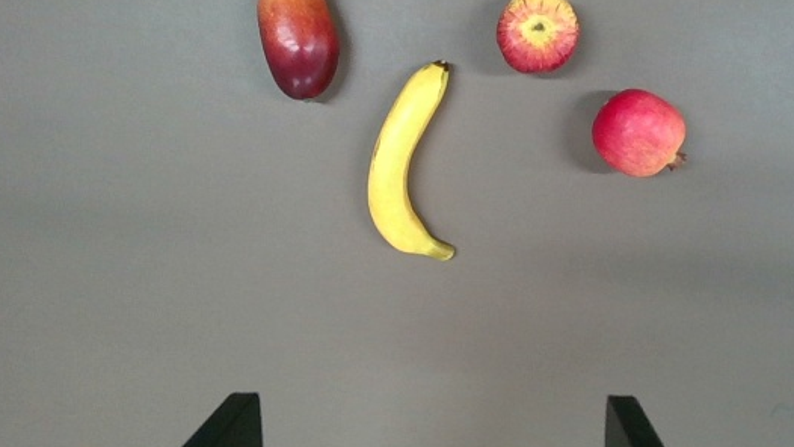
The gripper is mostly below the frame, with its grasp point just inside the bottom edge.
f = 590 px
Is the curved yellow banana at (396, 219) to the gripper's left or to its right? left
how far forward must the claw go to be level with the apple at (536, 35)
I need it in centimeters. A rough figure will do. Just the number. 34
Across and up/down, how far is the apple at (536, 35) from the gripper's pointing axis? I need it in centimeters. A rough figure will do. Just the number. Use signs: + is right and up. 7, 17
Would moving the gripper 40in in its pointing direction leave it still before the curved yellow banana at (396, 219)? nope
